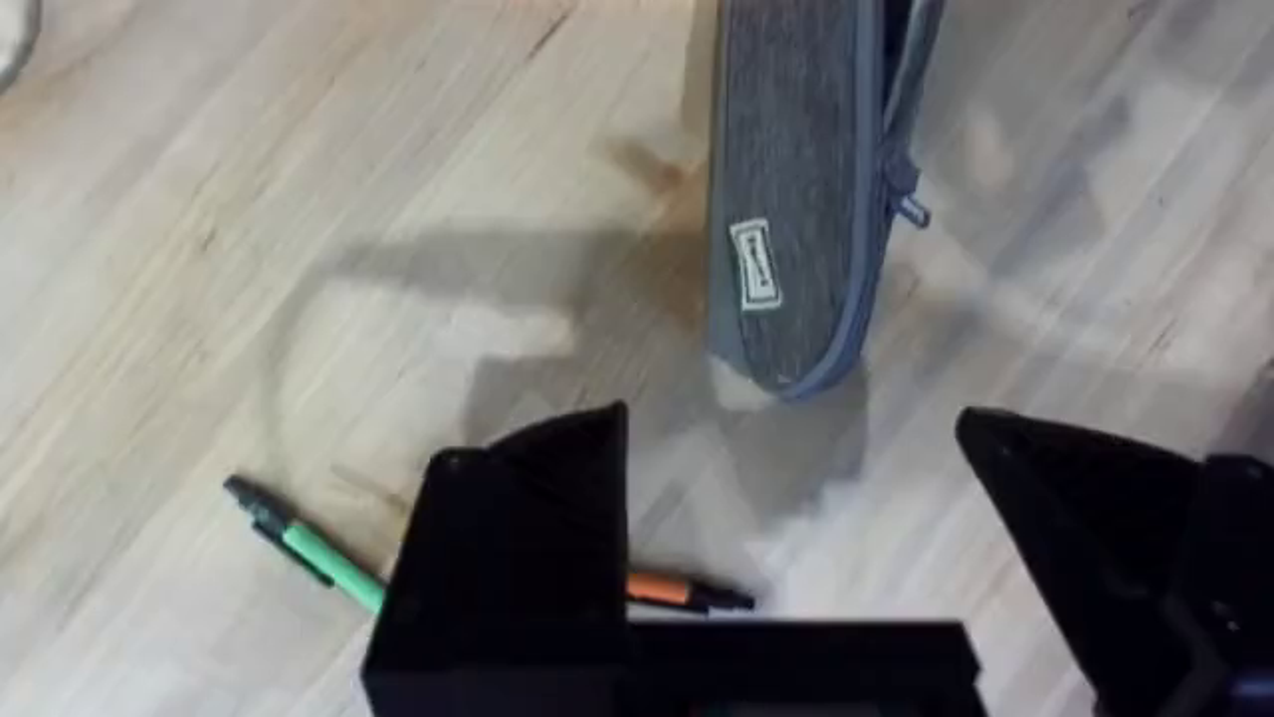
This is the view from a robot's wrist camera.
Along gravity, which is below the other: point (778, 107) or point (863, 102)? point (778, 107)
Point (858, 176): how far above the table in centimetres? 9.1 cm
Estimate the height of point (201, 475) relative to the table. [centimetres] 0.0 cm
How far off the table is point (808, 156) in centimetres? 8.0 cm
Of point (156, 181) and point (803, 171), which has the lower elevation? point (156, 181)
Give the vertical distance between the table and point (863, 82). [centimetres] 9.6 cm
